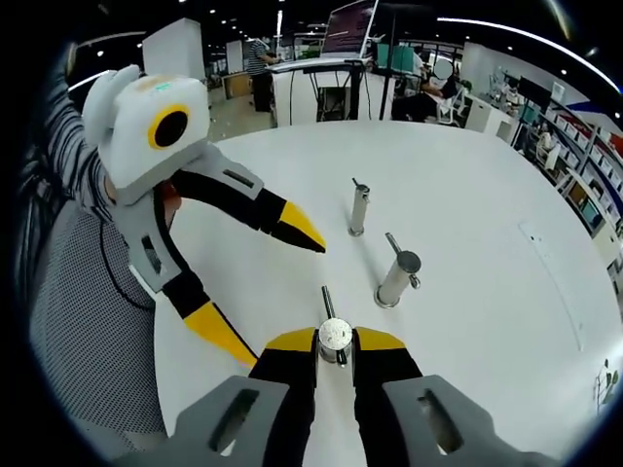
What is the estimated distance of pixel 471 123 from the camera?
2.24 meters

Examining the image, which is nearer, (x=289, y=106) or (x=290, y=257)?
(x=290, y=257)

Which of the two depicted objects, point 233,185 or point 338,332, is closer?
point 338,332

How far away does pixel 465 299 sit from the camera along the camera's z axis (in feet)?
0.59

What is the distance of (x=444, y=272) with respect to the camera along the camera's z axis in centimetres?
20.1

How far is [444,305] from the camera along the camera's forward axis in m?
0.18

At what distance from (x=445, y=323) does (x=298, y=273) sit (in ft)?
0.52

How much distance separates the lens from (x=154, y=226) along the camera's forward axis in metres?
0.09

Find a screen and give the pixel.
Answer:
[350, 23]

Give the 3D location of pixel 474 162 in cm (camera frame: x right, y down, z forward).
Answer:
(37.2, -18.6, 38.5)

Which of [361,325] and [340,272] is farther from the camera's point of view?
[340,272]

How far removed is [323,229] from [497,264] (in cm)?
24.3

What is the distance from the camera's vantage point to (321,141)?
0.40 m

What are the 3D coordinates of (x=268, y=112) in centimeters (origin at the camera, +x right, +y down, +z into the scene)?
(-88.5, -199.7, 275.3)

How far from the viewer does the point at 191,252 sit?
0.712ft

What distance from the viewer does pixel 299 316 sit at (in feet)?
0.57

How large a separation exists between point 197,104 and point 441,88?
2.59 metres

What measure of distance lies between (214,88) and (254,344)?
5444mm
